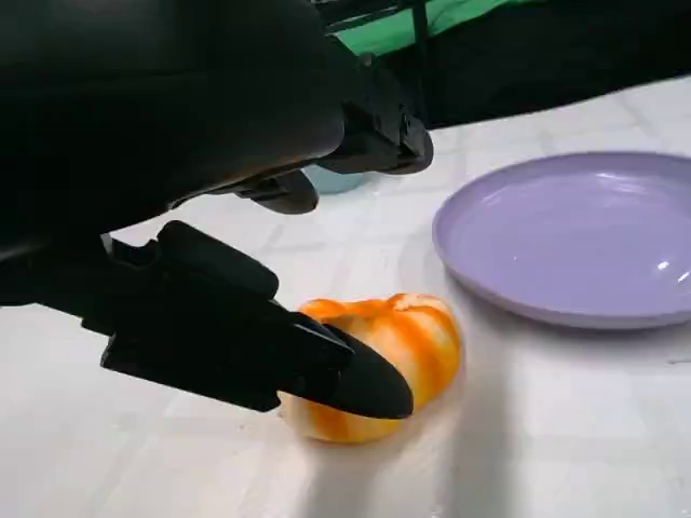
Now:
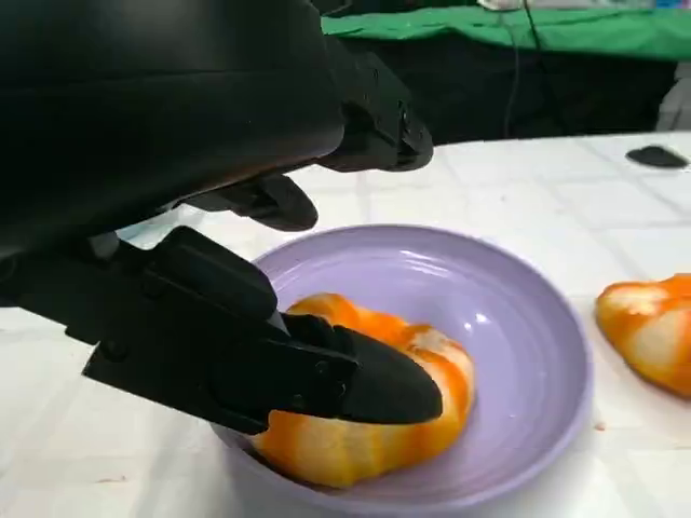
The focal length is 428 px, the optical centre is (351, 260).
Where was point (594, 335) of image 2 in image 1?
out of view
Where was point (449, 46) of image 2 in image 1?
out of view
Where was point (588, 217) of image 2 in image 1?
out of view
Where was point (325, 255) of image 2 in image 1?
[523, 179]
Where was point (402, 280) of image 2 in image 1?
[597, 193]
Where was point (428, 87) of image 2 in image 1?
[609, 32]
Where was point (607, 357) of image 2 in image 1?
out of view
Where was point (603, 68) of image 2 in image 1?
out of view
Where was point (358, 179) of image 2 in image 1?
[543, 124]
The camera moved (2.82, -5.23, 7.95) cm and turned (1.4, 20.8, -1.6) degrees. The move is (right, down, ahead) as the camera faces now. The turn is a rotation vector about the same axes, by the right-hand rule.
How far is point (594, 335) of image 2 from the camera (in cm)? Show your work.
Match in image 1: out of view, so can't triangulate
Depth ≈ 24.6 cm
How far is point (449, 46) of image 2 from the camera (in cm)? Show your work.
Match in image 1: out of view, so can't triangulate
Depth ≈ 68.3 cm
